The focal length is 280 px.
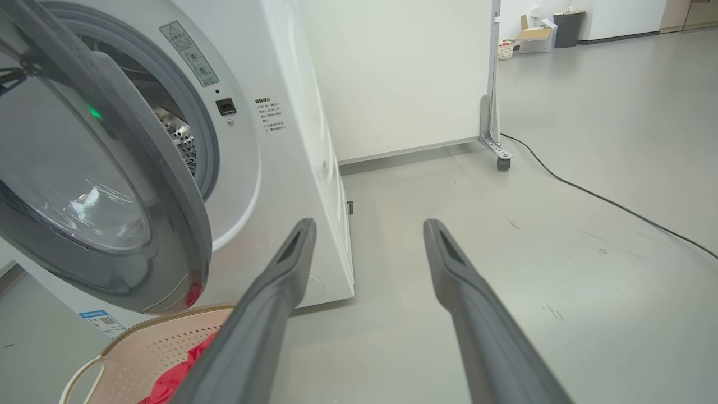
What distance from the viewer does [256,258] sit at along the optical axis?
48.2 centimetres

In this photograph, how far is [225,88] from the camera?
1.129 ft

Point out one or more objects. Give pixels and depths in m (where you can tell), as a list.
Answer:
- washing machine [280,168]: 0.392 m
- caster [501,163]: 0.919 m
- basket [146,348]: 0.478 m
- dark cable [604,199]
- partly open door [168,224]

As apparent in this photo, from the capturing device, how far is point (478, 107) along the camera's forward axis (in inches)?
37.70

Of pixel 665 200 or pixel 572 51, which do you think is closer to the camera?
pixel 665 200

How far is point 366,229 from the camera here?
2.599ft

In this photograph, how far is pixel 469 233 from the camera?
71.0 centimetres

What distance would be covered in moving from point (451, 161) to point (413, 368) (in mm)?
780

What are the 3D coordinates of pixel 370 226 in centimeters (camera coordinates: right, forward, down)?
(3.8, 80.2, 7.0)

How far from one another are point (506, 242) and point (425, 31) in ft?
2.11

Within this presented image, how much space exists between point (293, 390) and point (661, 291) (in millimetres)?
694

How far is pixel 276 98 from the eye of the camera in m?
0.34

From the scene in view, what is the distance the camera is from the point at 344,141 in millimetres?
995

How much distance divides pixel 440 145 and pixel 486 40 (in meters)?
0.36

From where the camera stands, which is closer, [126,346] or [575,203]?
[126,346]

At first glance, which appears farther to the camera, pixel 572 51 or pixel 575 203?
pixel 572 51

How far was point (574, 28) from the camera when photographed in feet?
7.56

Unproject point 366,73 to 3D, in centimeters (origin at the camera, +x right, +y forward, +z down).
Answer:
(2.9, 86.6, -40.8)
